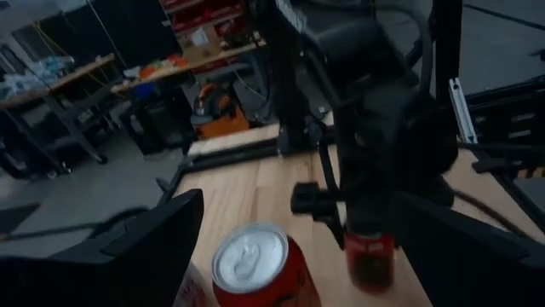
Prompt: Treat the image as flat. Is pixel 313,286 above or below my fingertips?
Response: below

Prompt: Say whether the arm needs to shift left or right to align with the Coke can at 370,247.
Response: right

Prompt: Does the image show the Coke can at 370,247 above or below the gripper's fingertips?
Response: below

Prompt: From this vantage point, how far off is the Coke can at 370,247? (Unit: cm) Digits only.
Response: 33.5

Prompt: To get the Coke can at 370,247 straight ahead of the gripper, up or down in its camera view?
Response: down

